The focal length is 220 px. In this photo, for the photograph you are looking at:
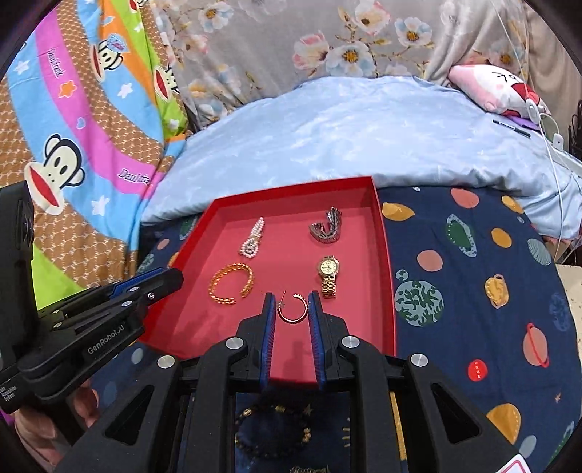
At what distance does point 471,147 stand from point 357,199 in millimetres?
282

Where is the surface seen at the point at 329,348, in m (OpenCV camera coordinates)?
(0.013, 0.037, 0.075)

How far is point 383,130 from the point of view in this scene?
409 mm

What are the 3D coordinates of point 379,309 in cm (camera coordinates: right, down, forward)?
(8.1, 6.0, 19.3)

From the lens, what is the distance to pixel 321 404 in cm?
14.7

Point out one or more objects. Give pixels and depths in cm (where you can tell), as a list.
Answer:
- navy planet-print bedspread [473,291]: 16.9 cm
- dark beaded bracelet [273,429]
- bangle [231,287]
- gold metal wristwatch [329,277]: 22.6 cm
- pale blue quilt [346,138]: 41.1 cm

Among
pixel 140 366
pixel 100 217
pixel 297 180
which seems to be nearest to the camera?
pixel 140 366

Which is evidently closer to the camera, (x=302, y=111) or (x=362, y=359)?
(x=362, y=359)

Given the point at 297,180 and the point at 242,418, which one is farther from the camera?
the point at 297,180

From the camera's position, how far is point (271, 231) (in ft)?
1.037

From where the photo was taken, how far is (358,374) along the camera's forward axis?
2.34 inches

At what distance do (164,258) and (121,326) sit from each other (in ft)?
1.024

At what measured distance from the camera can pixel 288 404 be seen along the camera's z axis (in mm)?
153

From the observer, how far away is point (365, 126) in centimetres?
44.5

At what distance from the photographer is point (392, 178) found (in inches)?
11.55

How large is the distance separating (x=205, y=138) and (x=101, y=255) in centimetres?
58.7

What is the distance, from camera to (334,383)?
0.204 feet

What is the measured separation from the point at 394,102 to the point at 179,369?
0.826 metres
